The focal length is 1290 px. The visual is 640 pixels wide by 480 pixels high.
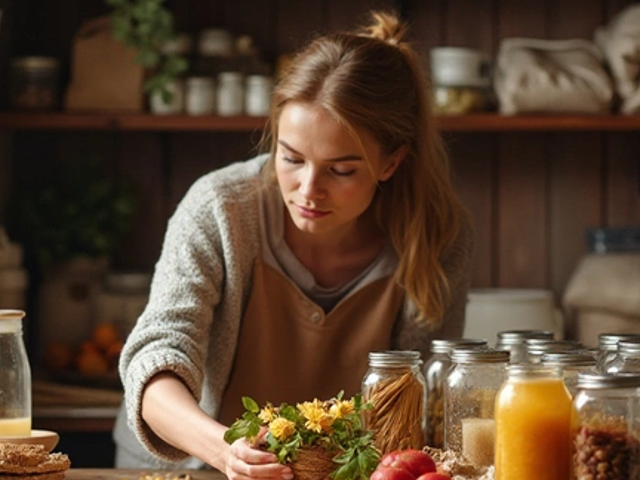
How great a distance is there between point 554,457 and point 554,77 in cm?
206

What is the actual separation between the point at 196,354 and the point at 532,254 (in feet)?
6.38

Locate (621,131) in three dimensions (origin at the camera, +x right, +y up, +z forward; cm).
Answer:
(86, 31, 371)

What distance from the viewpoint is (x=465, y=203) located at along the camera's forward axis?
386cm

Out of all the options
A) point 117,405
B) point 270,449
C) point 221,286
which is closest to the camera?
point 270,449

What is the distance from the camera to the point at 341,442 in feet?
5.78

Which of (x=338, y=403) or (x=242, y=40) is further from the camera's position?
(x=242, y=40)

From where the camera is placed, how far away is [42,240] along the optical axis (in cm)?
364

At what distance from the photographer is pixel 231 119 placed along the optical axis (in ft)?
11.6

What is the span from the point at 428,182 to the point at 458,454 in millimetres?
686

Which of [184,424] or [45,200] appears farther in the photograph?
[45,200]

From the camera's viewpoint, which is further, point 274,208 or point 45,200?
point 45,200

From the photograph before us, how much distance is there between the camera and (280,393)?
2471mm

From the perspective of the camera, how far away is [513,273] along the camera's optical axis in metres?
3.88

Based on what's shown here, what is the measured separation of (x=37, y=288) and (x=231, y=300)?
154 cm

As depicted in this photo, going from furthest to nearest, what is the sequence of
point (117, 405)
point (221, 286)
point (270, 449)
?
point (117, 405)
point (221, 286)
point (270, 449)

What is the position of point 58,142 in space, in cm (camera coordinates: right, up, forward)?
(-79, 29, 389)

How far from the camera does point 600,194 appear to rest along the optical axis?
3856 mm

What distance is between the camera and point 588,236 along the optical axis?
3773mm

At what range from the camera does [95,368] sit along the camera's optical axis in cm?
347

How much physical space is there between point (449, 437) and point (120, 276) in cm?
193

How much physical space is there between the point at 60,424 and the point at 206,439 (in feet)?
4.99

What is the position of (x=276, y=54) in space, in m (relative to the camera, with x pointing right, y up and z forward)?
(-0.13, 0.56, 3.86)
